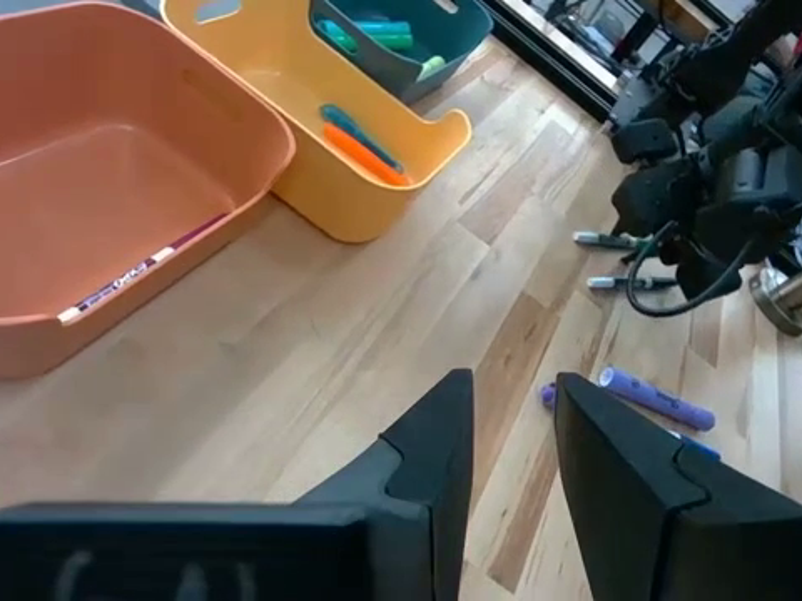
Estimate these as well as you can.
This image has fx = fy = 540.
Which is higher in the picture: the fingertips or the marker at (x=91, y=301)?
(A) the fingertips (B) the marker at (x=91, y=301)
B

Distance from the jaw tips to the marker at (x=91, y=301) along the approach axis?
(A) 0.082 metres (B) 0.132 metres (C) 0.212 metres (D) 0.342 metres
B

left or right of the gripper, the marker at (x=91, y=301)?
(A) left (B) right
A

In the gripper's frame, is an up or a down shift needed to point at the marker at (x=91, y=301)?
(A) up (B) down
B

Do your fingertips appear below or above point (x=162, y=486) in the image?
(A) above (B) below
A

